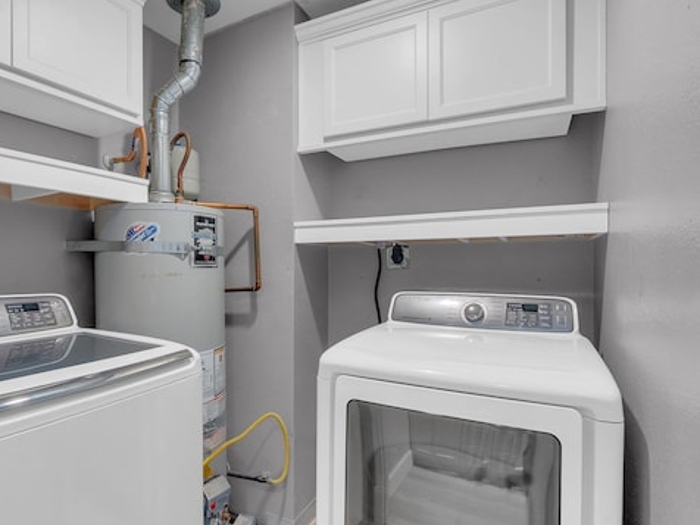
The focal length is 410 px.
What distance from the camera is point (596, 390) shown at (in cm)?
94

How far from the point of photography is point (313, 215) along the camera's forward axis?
229 cm

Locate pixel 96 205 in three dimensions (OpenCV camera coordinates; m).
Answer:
(-1.14, -0.26, 1.71)

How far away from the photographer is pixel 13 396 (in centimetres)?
76

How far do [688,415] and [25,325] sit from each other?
1.76 m

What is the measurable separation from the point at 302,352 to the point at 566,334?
4.02 feet

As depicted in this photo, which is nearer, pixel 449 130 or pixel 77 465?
pixel 77 465

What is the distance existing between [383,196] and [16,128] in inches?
70.2

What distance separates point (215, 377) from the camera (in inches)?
73.1

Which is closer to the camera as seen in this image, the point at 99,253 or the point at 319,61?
the point at 99,253

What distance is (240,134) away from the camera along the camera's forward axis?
7.28ft

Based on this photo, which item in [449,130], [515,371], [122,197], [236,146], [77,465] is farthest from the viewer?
[236,146]

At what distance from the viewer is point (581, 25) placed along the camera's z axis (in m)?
1.69

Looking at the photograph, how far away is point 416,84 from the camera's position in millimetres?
1900

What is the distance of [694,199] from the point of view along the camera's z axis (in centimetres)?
75

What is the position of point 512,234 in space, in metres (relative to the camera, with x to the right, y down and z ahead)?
(0.61, -0.10, 1.66)

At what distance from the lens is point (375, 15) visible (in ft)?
6.44

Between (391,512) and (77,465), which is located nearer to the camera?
(77,465)

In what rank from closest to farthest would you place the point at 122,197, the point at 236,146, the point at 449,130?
the point at 122,197 < the point at 449,130 < the point at 236,146

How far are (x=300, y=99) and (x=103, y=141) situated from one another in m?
1.02

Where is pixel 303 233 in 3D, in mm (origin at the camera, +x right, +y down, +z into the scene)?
(-244, -146, 2051)

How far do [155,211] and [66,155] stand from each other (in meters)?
0.56

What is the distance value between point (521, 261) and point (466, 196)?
42 centimetres
